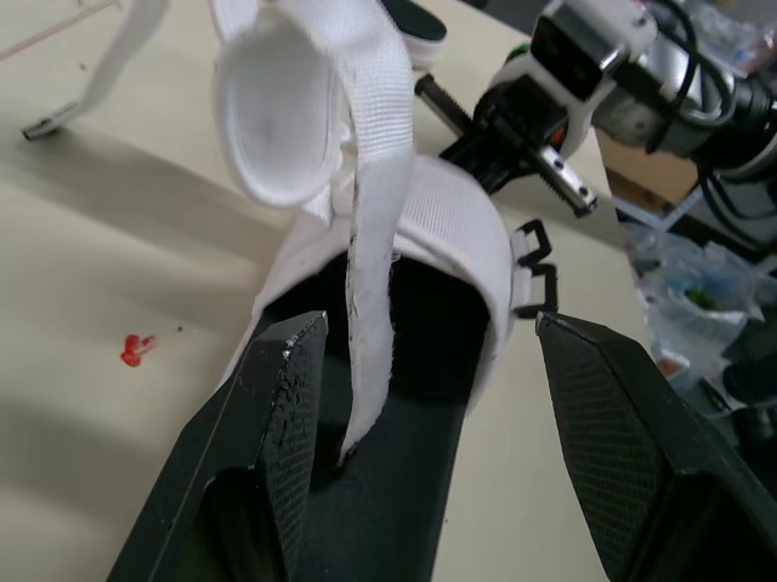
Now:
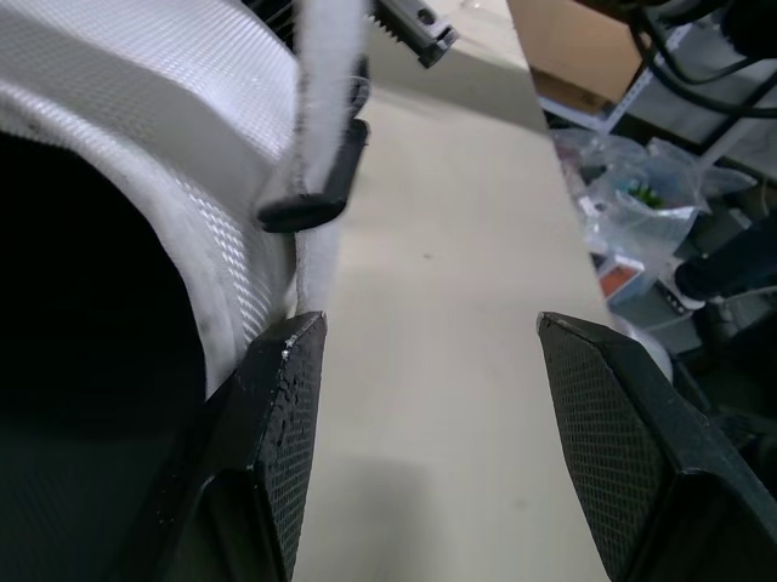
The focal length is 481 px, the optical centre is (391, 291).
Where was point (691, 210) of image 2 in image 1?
[741, 315]
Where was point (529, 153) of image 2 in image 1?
[613, 270]
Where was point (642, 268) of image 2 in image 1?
[688, 364]
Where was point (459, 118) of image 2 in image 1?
[566, 240]
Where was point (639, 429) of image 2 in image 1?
on the gripper
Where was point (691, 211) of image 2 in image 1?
[741, 317]
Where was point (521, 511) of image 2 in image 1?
hidden
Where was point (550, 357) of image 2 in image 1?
on the gripper
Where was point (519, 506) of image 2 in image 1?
hidden
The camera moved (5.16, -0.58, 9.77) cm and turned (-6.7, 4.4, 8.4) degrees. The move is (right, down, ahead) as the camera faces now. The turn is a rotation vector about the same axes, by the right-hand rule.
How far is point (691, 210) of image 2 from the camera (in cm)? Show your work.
Same point in image 1: (741, 315)
Lens distortion: small
Without the rotation = (741, 315) rotated by (6.7, -4.4, -8.4) degrees = (685, 212)
Parallax in x = 685 − 691 = -6 px, too small to triangulate
Depth by eye ≈ 113.0 cm
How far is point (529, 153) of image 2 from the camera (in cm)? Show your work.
Same point in image 1: (613, 270)
Lens distortion: small
Without the rotation = (613, 270) rotated by (6.7, -4.4, -8.4) degrees = (563, 186)
Parallax in x = 563 − 529 = 34 px
Pixels from centre = 563 − 391 = 172 px
Depth = (focal length × move right − pixels from centre × move ahead) / parallax = (481 × 5.16 − 172 × 9.77) / 34 = (2481.96 − 1680.44) / 34 = 801.52 / 34 = 23.6 cm
